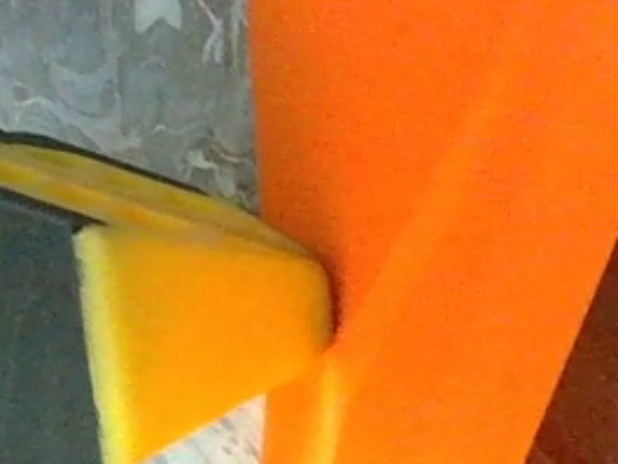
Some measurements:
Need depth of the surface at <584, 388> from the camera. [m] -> 0.104 m
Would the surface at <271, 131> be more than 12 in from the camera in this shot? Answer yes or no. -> No
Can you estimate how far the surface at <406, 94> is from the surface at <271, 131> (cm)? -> 3.5 cm
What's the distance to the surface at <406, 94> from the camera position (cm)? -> 12.3 cm
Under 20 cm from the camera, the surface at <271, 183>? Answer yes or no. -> Yes
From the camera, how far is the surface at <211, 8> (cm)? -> 17.0 cm
